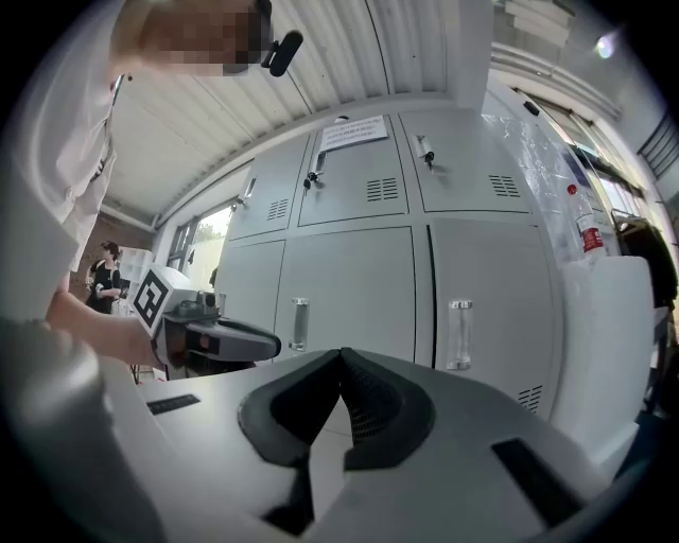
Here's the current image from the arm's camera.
Q: Is the surface at (197, 220) nearer than 4000 mm to the camera or not?
a) No b) Yes
A: b
Q: Tell me the distance from the camera to the surface at (462, 167).
a) 286 mm b) 191 mm c) 430 mm
A: a
Q: How far is the surface at (444, 141) from me, looking through this camera?
a) 511 mm b) 316 mm
A: b
Q: Between the surface at (220, 290) and the surface at (233, 208), what's the distance?
a) 31 mm b) 278 mm c) 65 mm d) 134 mm
A: b
Q: Please give distance of the surface at (197, 220) from the surface at (462, 167).
a) 2095 mm b) 3505 mm c) 5865 mm d) 9812 mm
A: b
Q: What's the length of the vector from the surface at (364, 258) to the surface at (444, 141)?
a) 761 mm b) 394 mm c) 204 mm
A: b
